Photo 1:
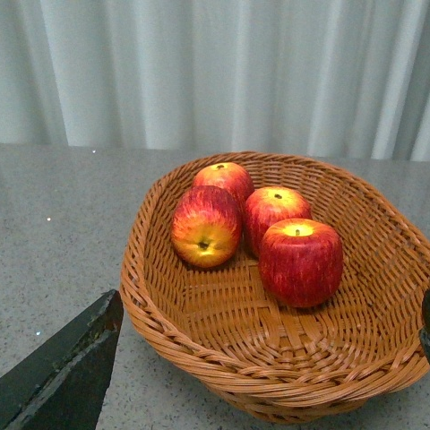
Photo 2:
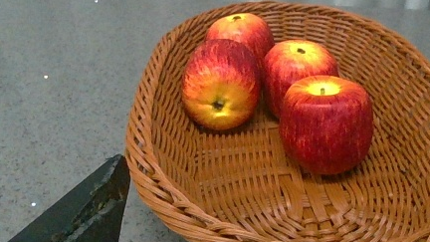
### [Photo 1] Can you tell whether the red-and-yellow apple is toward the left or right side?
right

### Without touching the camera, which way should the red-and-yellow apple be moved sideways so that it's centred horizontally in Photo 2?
left

